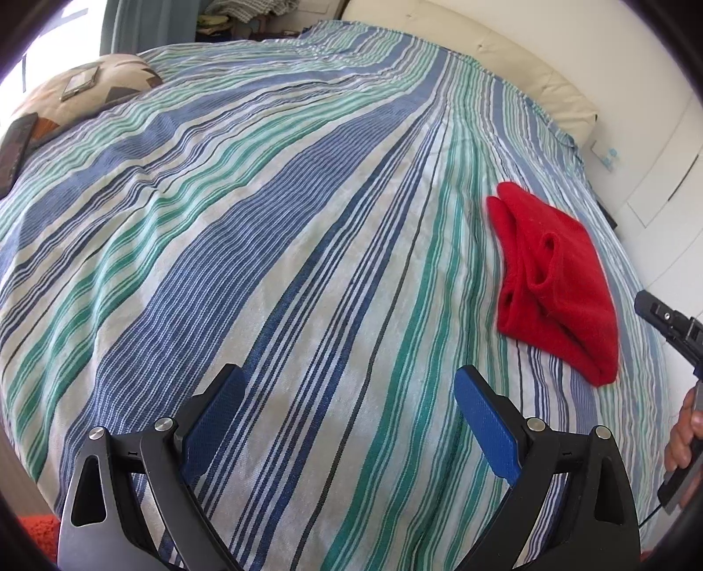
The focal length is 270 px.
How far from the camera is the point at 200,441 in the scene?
6.5cm

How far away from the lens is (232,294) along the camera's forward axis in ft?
0.436

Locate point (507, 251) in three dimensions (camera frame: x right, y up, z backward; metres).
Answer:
(0.155, 0.037, -0.229)

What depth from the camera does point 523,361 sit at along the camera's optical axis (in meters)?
0.170

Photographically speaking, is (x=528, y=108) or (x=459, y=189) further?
(x=528, y=108)

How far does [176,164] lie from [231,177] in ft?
0.205

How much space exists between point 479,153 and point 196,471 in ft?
1.699

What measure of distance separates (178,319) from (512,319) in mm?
223

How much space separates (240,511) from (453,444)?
11.2 cm

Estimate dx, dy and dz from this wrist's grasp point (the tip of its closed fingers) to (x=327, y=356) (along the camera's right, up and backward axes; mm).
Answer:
(-10, 2, -1)

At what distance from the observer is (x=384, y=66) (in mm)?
794

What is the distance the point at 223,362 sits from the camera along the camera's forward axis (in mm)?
114

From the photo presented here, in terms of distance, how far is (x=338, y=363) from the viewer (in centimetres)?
13.1

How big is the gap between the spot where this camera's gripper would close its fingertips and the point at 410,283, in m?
0.071

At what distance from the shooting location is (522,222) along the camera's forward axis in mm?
230

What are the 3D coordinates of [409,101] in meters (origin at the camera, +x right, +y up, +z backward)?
(0.138, 0.424, -0.490)

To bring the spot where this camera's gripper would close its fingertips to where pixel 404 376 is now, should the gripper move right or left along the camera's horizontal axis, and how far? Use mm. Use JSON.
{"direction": "right", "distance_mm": 30}

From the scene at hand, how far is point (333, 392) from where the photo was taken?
0.402 ft

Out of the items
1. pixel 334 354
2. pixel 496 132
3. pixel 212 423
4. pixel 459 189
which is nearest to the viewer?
pixel 212 423

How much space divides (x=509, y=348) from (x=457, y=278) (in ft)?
0.221

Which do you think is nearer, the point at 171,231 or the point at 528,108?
the point at 171,231

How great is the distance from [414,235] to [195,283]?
0.158 metres

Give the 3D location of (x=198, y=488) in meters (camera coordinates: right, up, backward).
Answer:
(-0.063, -0.084, -0.079)

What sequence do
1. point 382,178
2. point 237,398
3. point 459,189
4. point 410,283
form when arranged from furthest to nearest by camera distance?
point 459,189
point 382,178
point 410,283
point 237,398

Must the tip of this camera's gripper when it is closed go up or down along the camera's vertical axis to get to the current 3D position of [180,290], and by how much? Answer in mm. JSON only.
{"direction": "up", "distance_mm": 34}

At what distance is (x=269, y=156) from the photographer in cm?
21.0
